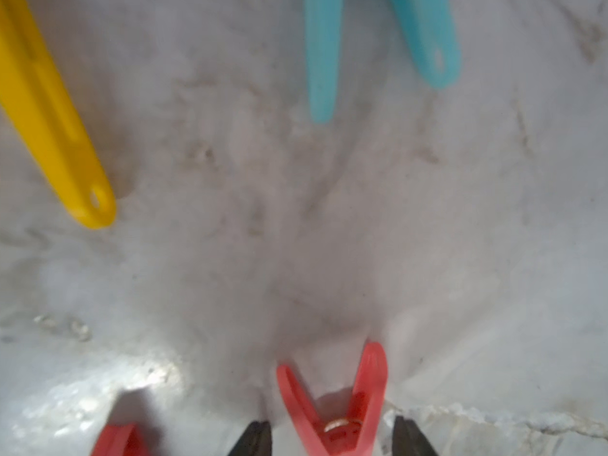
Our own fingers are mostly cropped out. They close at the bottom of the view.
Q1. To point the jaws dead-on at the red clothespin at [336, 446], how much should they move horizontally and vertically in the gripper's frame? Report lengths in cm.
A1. right: 0.0 cm / down: 0.3 cm

